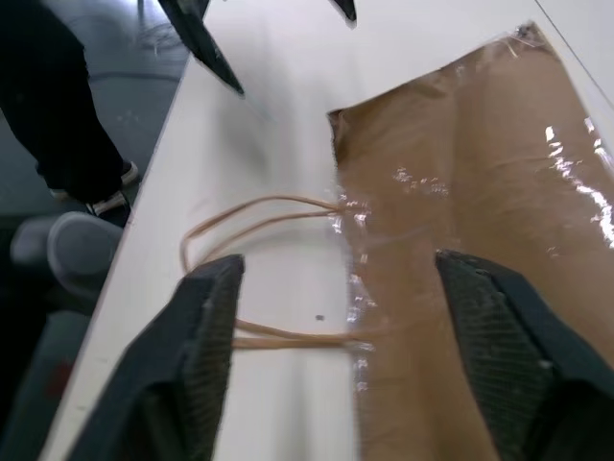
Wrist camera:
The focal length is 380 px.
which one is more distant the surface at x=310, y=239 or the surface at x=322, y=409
the surface at x=310, y=239
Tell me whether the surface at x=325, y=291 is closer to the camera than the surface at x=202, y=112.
yes
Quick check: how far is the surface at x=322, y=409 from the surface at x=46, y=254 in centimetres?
30.1 cm
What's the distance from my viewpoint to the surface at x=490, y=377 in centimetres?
7.4 cm
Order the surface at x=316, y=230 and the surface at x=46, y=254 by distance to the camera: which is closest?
the surface at x=316, y=230
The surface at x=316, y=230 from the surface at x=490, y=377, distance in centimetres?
16.8 cm
